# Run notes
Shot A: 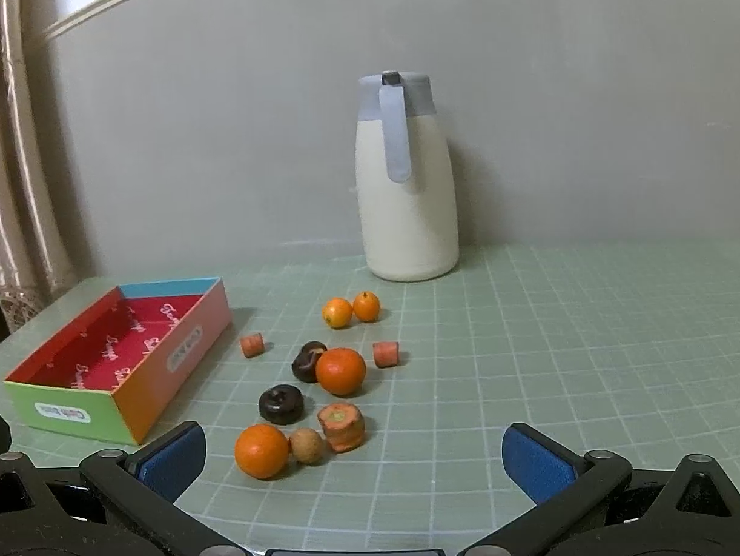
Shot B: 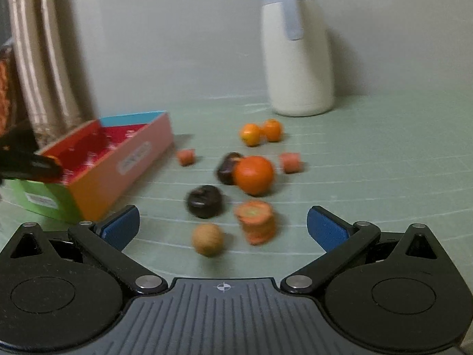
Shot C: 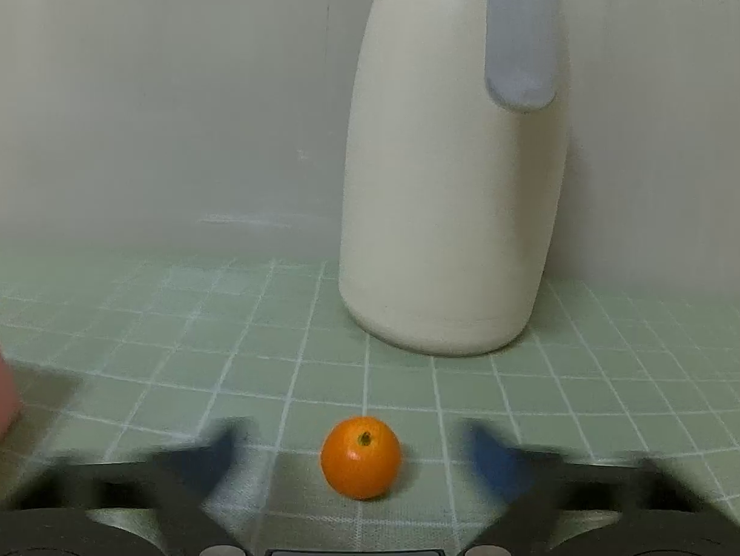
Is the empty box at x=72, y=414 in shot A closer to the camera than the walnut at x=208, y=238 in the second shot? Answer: no
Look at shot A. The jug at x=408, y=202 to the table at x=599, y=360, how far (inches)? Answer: roughly 11.2 inches
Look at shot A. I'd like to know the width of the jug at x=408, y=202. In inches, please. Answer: roughly 4.8 inches
